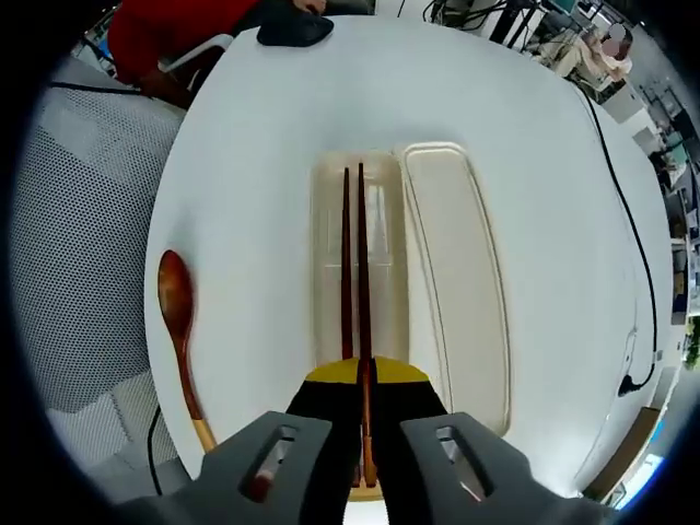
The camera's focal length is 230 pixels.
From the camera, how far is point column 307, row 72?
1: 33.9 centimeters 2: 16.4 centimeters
2
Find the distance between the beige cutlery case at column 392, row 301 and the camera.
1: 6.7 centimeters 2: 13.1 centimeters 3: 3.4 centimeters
2
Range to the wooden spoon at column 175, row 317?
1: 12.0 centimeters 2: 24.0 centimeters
1
